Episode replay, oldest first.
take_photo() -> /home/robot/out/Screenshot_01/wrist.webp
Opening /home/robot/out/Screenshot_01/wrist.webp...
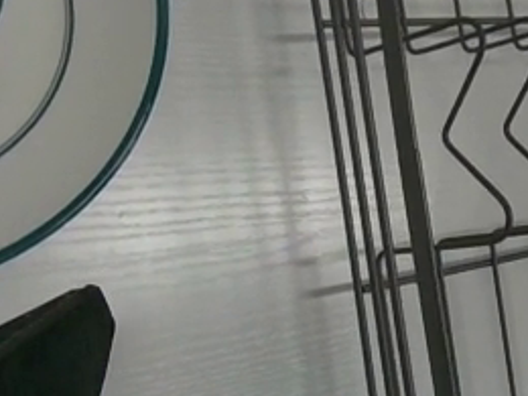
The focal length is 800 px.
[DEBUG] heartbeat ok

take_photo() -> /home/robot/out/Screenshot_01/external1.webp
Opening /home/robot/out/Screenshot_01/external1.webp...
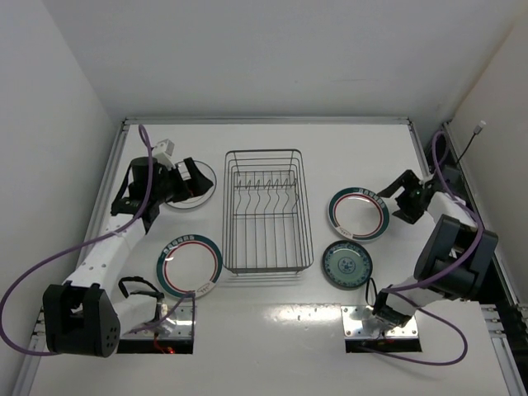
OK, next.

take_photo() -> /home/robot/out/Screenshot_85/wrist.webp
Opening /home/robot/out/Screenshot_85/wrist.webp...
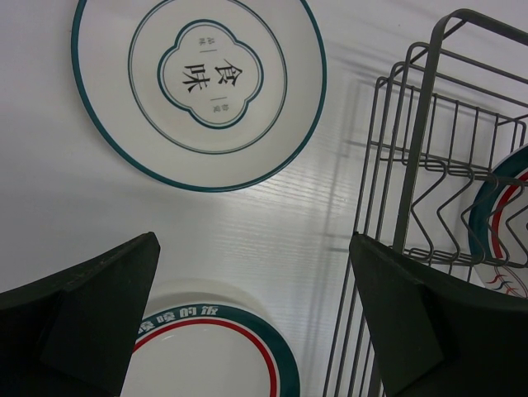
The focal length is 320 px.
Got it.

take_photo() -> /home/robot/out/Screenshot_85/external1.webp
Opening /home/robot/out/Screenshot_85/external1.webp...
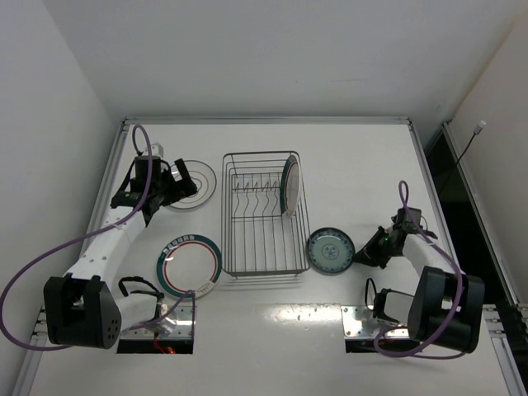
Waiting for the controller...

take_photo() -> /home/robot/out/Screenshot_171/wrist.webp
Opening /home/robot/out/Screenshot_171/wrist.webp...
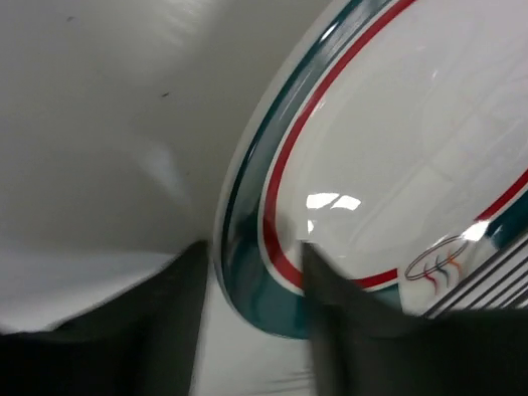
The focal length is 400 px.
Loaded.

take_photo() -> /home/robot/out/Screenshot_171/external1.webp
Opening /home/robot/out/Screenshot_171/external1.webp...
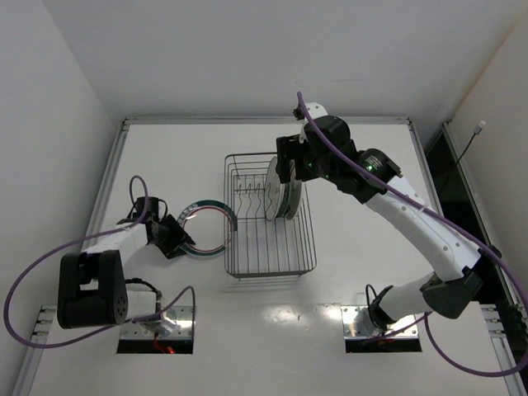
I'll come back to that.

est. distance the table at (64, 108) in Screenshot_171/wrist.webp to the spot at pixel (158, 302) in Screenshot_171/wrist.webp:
50 millimeters
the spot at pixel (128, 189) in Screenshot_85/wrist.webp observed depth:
262 millimeters
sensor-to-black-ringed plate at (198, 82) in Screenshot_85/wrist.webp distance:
269 millimeters
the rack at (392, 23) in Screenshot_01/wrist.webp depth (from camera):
233 millimeters
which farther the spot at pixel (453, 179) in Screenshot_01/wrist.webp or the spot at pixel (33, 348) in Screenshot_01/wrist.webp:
the spot at pixel (453, 179) in Screenshot_01/wrist.webp
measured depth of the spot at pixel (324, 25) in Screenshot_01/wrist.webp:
337 millimeters
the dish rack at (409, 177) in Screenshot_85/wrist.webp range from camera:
220 millimeters
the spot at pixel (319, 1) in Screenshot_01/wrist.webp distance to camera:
336 millimeters
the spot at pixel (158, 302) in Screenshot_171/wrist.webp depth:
86 millimeters
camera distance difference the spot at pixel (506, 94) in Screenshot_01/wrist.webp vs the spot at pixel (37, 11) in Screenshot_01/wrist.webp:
80 millimeters
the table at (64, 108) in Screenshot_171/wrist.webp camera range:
92 millimeters
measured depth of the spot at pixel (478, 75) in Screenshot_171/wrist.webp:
128 millimeters
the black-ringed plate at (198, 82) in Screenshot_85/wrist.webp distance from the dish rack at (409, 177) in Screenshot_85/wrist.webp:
182 millimeters
